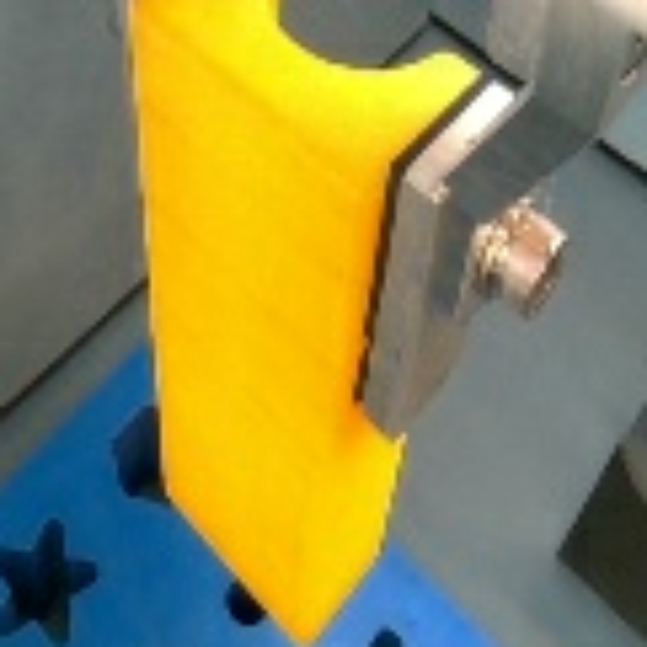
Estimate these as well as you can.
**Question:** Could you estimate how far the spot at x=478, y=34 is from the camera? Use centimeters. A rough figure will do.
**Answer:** 65 centimeters

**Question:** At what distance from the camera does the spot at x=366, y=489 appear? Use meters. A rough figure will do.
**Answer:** 0.16 meters

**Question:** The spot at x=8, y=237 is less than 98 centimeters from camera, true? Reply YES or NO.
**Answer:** YES

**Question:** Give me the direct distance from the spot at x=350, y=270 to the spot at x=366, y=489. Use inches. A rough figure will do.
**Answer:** 2 inches

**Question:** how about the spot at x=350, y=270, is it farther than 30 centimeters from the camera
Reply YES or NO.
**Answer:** NO

